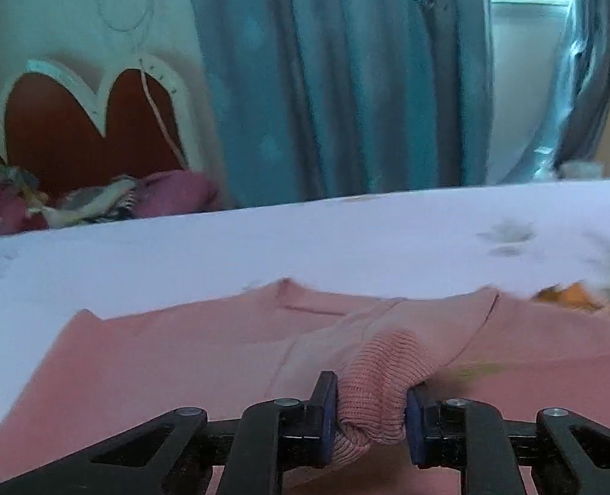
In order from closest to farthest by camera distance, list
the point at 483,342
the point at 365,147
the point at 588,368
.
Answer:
1. the point at 588,368
2. the point at 483,342
3. the point at 365,147

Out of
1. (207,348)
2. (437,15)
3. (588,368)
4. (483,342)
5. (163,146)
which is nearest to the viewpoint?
(588,368)

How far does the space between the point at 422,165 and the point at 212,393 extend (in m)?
1.086

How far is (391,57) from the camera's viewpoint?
3.714 feet

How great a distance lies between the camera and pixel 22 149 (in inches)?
64.04

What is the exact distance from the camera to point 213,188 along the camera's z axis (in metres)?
1.501

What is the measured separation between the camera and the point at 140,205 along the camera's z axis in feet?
4.487

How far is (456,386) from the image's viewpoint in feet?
0.797

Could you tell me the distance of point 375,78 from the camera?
116.7cm

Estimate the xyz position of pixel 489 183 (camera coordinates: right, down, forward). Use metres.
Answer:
(0.524, -0.191, 1.194)

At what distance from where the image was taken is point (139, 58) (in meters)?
1.339

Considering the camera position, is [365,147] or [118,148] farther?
[118,148]

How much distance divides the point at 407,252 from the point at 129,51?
139.4cm

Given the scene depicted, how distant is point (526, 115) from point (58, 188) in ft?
5.732

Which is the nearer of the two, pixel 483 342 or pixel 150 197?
pixel 483 342

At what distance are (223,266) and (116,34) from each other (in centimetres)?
133.6

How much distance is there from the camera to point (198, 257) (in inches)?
18.10

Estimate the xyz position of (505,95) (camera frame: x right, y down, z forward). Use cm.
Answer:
(56.0, -44.7, 113.7)

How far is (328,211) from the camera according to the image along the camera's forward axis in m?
0.483

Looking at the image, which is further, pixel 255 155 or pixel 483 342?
pixel 255 155

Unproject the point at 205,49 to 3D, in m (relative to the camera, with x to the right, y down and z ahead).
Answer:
(-0.311, -0.592, 1.230)

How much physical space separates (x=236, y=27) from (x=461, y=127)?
69.9cm

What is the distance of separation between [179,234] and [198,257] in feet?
0.267
